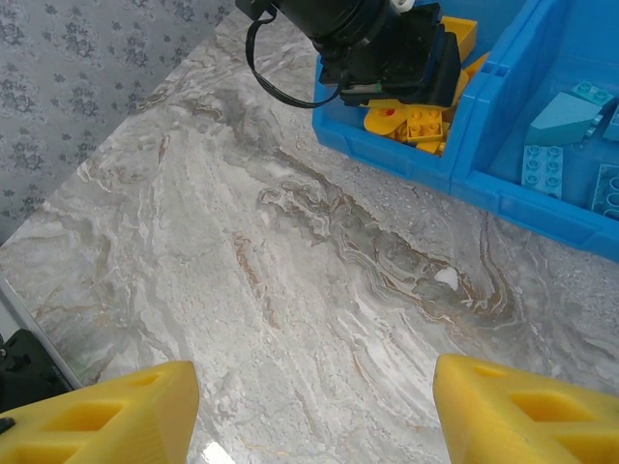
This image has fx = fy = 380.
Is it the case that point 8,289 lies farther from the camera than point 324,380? yep
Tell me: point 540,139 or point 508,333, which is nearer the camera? point 508,333
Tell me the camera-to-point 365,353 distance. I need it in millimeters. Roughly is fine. 327 mm
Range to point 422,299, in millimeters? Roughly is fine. 335 mm
